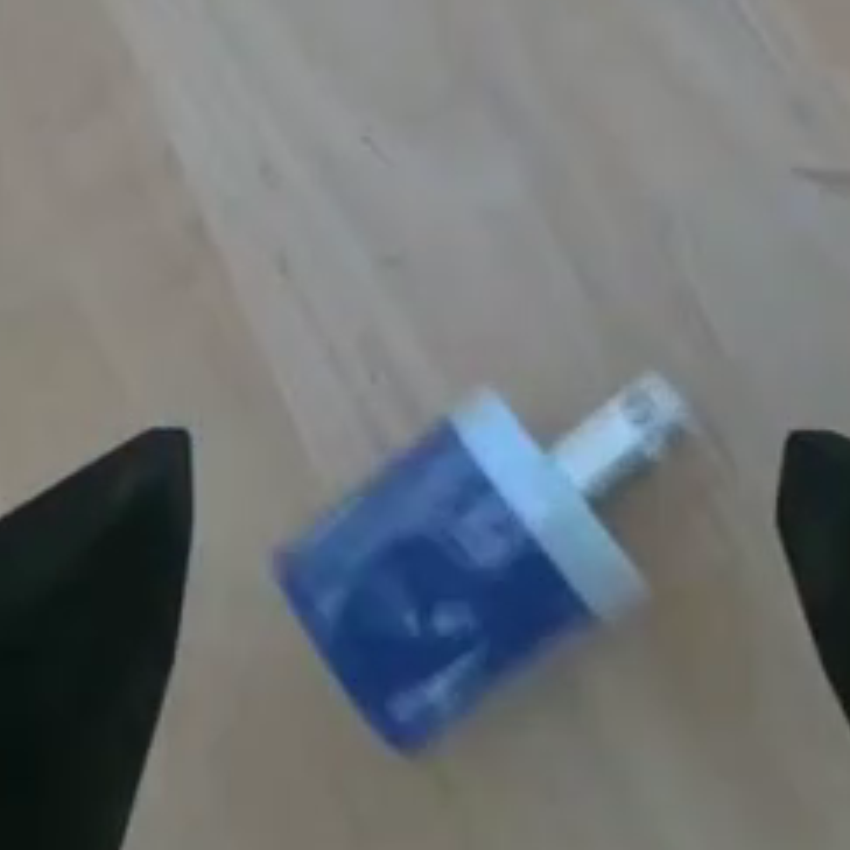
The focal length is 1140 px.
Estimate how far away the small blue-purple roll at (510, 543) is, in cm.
12.6
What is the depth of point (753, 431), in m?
0.150
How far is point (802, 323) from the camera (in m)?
0.152
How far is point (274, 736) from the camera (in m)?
0.154
